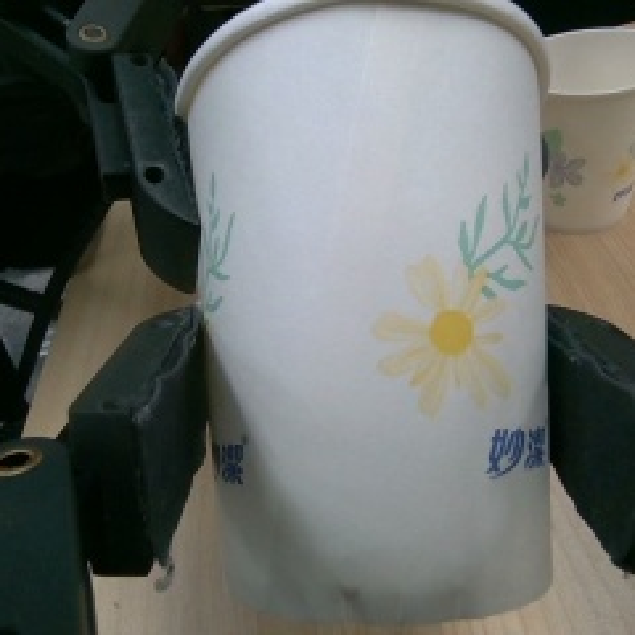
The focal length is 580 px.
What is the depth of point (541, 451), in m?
0.080
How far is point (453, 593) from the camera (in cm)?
8.3
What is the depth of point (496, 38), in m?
0.078
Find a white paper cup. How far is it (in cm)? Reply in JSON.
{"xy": [358, 104], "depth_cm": 7.4}
